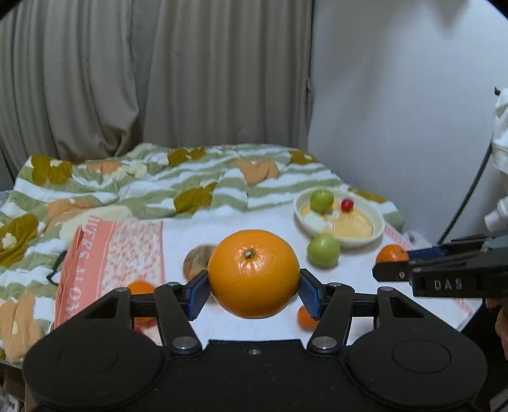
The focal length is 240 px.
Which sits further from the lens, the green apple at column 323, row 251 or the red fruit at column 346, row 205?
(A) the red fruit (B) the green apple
A
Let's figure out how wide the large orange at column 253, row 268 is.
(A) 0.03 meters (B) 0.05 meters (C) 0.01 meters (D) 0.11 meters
B
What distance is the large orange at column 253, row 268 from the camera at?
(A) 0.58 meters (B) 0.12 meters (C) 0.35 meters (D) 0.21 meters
B
